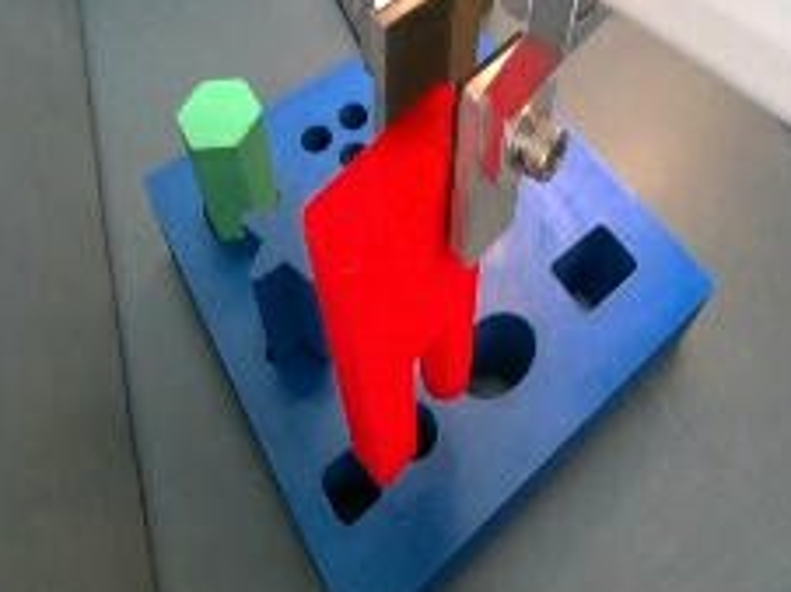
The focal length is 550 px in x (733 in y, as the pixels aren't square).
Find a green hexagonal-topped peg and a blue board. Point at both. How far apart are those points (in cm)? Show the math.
Green hexagonal-topped peg: at (218, 152), depth ≈ 25.8 cm
Blue board: at (617, 345), depth ≈ 27.4 cm
Gap across the image ≈ 20.7 cm
Depth gap = 27.4 - 25.8 = 1.6 cm
Distance = √(gap across the image² + depth gap²) = √(20.7² + 1.6²) = 20.8 cm
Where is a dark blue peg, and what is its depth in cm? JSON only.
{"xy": [292, 310], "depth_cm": 25.1}
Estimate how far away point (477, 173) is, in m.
0.126
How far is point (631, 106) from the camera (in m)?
0.424
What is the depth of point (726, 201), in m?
0.384
